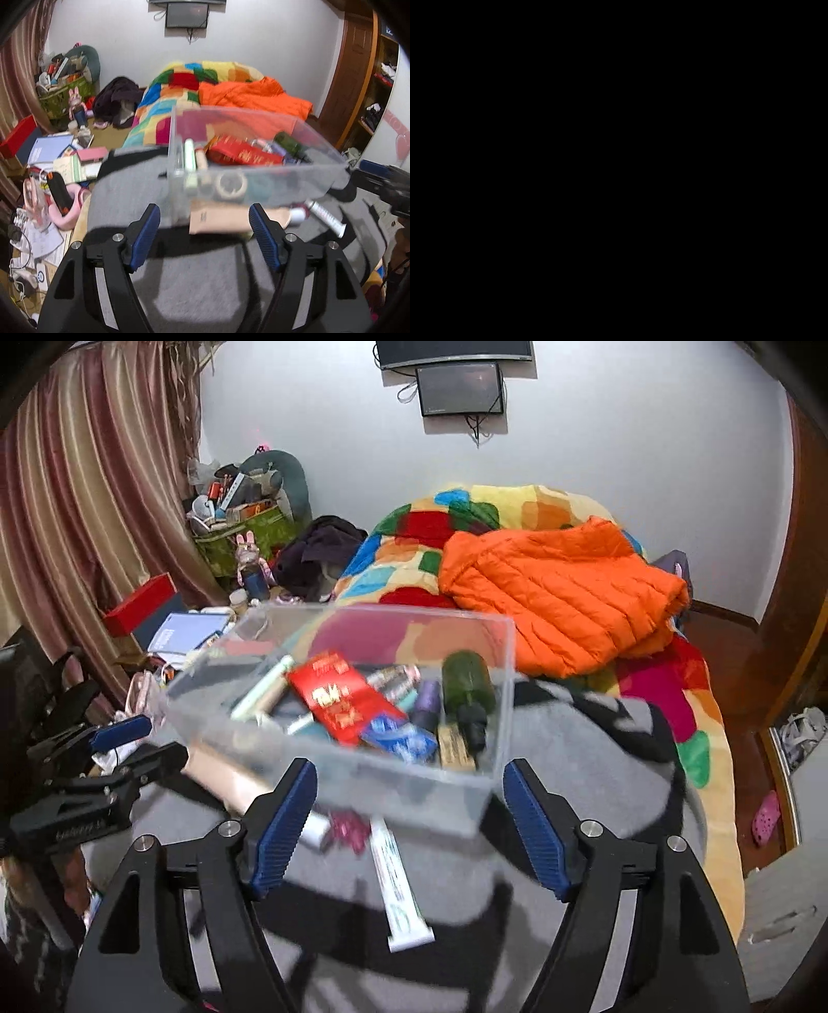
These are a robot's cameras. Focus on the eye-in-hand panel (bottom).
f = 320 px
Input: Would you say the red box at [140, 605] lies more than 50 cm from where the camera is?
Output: Yes.
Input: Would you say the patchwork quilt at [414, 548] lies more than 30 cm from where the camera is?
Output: Yes.
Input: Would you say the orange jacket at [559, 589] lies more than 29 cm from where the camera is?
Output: Yes.
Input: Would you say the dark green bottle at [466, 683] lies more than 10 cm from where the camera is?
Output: Yes.
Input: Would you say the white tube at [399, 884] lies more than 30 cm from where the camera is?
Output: No.
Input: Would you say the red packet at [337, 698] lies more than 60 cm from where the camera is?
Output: No.
